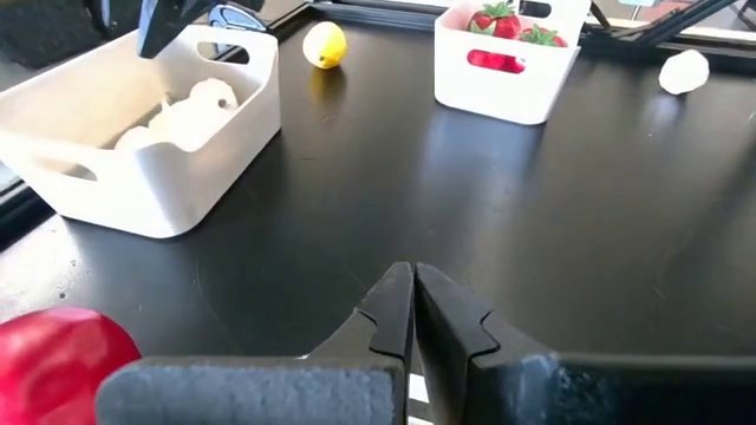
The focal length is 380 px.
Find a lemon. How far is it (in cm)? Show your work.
Position in the image: (324, 45)
Endpoints: (313, 63), (337, 26)
Size in the image = √((337 − 313)² + (63 − 26)²) = 44 px
Real size ≈ 5.4 cm
Distance = focal length × real size ÷ size in the image = 380 × 5.4 ÷ 44 = 46.6 cm
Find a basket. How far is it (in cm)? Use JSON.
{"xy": [145, 190], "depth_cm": 23.9}
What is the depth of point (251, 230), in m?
0.28
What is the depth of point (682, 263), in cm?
26.3
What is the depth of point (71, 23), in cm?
259.8
